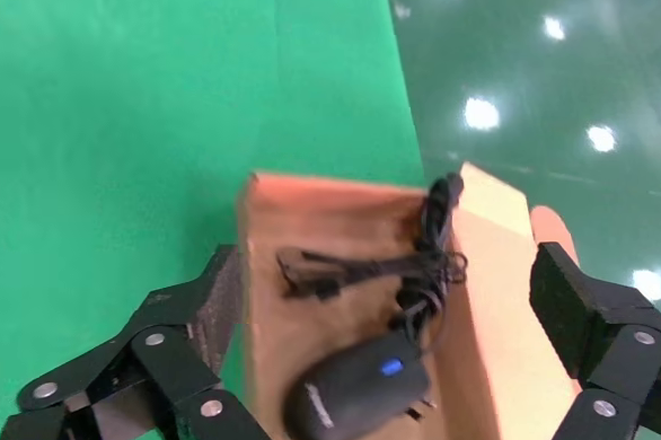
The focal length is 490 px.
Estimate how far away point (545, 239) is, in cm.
55.1
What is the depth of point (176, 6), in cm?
44.6
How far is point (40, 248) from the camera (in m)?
0.321
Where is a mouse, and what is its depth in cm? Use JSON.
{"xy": [360, 388], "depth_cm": 35.8}
